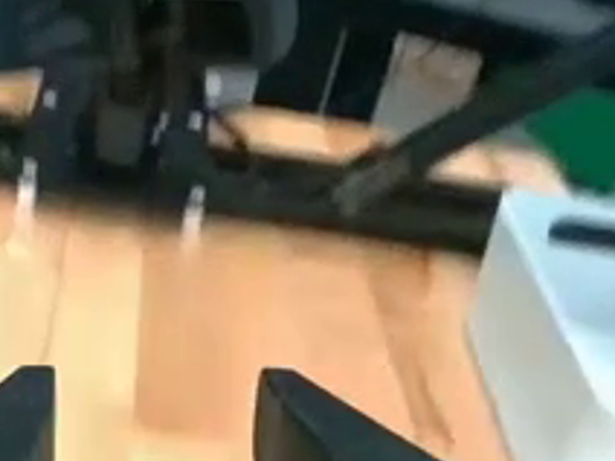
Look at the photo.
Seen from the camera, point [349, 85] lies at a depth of 1066 mm.
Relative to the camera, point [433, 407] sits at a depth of 518 mm.
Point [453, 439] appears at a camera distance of 501 mm.
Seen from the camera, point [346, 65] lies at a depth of 1057 mm.
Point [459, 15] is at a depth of 997 mm.
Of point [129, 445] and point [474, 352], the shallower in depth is point [129, 445].
